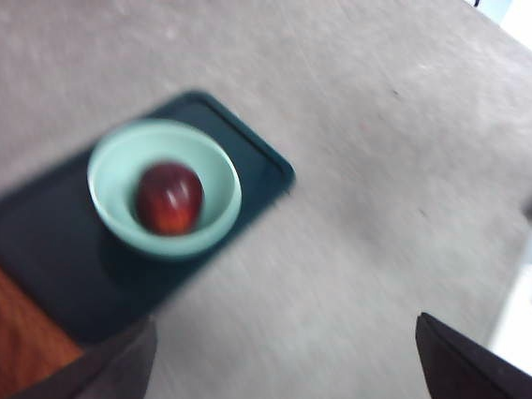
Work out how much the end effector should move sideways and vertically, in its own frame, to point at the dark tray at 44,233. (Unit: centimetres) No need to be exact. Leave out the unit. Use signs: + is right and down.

[-21, 6]

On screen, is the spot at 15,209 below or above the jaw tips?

above

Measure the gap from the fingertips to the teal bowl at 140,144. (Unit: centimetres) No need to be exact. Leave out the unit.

32

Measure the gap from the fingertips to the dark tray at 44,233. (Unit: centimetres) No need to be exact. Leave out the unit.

32

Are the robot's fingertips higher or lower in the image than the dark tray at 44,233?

lower

